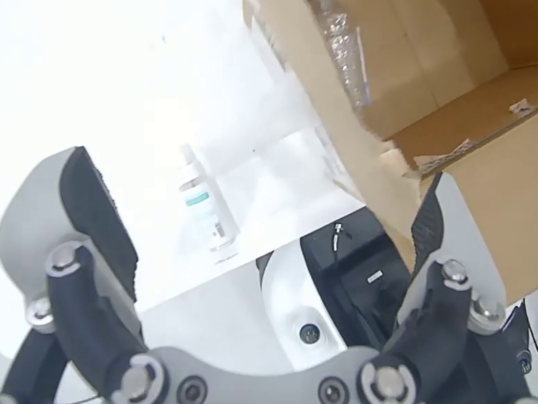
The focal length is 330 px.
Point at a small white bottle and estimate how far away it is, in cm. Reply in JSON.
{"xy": [208, 207], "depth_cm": 41.4}
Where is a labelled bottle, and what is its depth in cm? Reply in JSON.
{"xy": [341, 33], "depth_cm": 38.3}
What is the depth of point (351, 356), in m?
0.063
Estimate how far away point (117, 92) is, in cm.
42.4
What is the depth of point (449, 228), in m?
0.099
